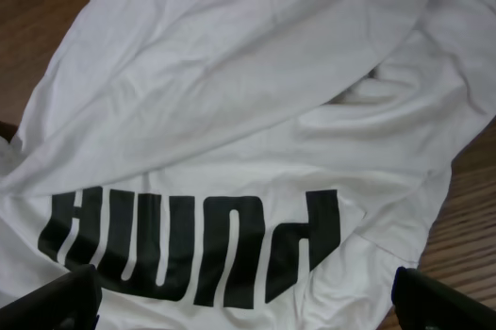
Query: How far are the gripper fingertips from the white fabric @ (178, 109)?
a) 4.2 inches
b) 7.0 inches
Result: b)
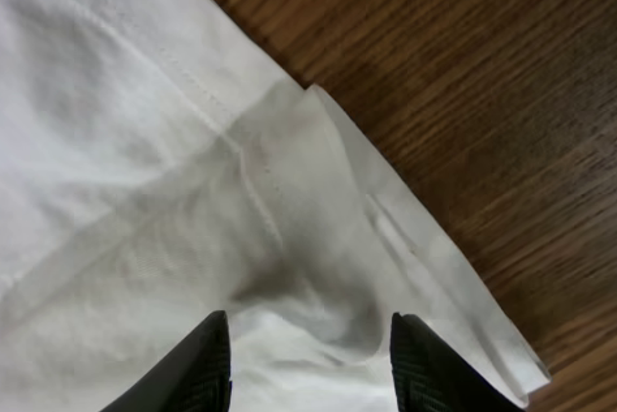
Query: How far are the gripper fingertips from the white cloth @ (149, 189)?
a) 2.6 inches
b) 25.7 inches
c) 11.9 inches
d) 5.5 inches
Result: a)
